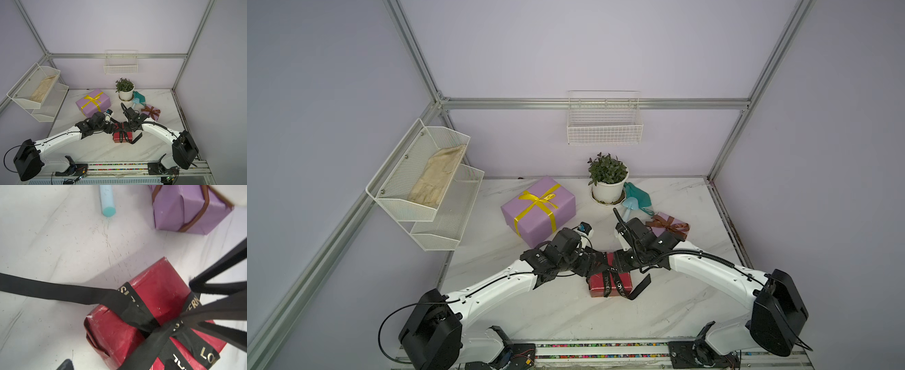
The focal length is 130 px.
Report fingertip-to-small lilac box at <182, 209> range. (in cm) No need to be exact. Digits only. 27
